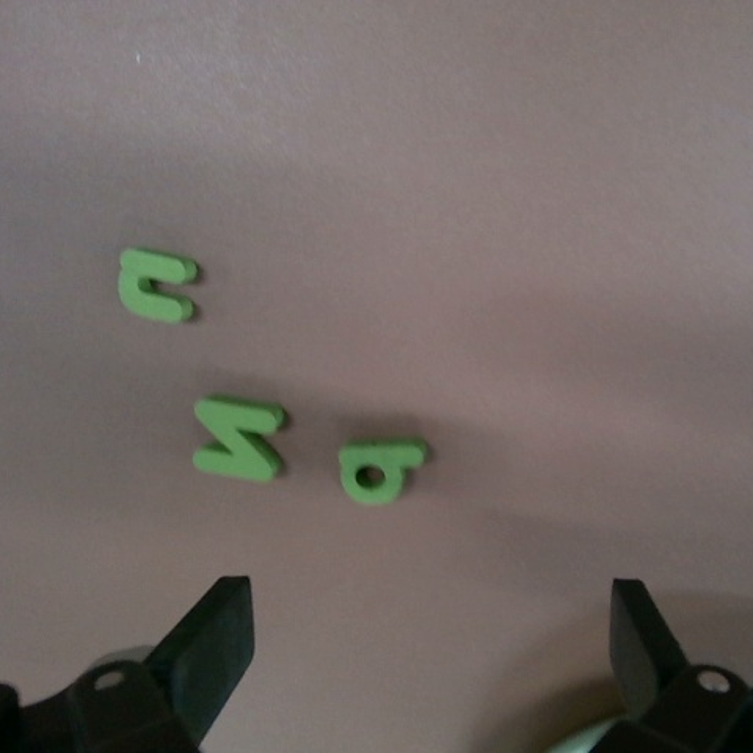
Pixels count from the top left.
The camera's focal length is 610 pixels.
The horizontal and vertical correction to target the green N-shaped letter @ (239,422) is 76 millimeters to the left and 41 millimeters up.
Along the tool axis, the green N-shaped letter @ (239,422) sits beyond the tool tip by 68 millimeters.
